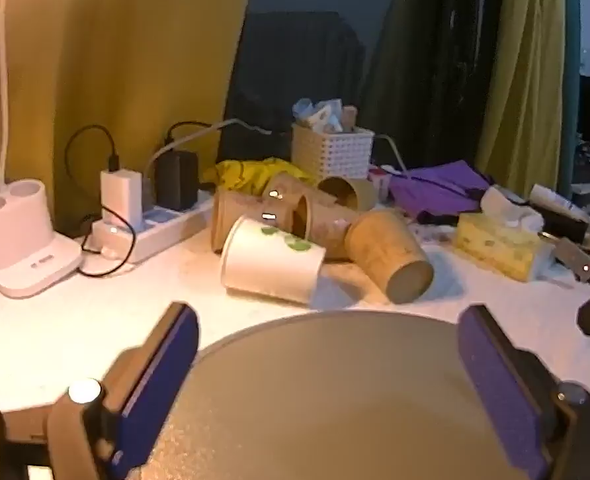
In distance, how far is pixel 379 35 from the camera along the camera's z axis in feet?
3.543

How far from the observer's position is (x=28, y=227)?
0.337 m

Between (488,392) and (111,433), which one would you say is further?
(488,392)

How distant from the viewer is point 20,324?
271 mm

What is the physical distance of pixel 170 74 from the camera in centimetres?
42.7

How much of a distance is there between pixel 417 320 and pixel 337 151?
0.993 ft

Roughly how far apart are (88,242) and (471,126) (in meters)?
1.092

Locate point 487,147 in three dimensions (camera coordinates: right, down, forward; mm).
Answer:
(576, -270, 1094)

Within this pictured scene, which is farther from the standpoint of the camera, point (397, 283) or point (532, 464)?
point (397, 283)

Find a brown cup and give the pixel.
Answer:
(389, 255)

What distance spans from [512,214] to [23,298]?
551 millimetres

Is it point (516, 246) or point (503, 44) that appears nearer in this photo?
point (516, 246)

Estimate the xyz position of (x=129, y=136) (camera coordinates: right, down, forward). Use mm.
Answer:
(-193, -115, 431)

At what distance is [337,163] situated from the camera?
578 mm

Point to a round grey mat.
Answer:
[328,473]

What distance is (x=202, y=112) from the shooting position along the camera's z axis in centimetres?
48.4

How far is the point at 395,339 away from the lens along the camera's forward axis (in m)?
0.320

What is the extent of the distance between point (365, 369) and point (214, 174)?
35.3 cm

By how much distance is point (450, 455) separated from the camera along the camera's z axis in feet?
0.689
